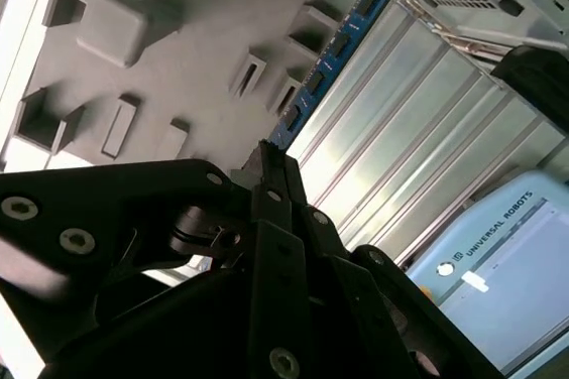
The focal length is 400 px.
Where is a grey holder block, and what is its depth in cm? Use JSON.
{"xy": [49, 131], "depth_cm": 34.0}
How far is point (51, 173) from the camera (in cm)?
8.4
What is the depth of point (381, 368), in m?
0.072
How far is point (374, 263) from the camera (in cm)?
11.8
